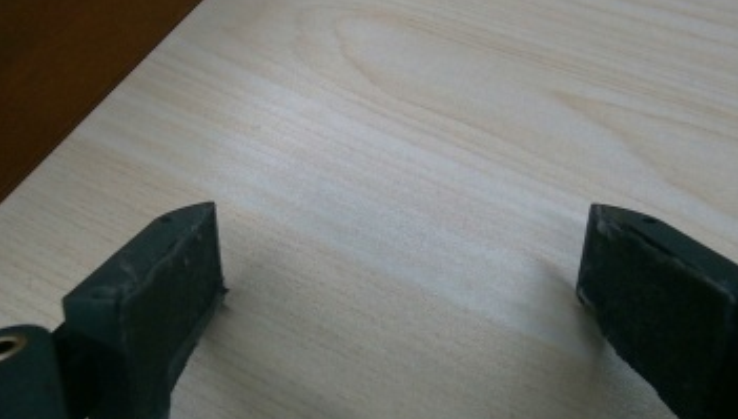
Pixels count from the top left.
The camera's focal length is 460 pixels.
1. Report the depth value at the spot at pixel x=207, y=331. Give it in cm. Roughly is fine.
About 10 cm.
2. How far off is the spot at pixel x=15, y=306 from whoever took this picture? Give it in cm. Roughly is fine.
About 10 cm.
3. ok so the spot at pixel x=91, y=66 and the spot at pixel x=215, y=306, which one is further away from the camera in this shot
The spot at pixel x=91, y=66.
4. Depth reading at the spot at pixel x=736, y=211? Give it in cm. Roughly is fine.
About 11 cm.
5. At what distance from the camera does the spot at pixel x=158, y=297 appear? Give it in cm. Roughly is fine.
About 7 cm.
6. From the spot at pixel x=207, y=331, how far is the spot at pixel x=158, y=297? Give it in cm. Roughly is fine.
About 4 cm.
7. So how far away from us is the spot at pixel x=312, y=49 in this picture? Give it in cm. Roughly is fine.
About 14 cm.
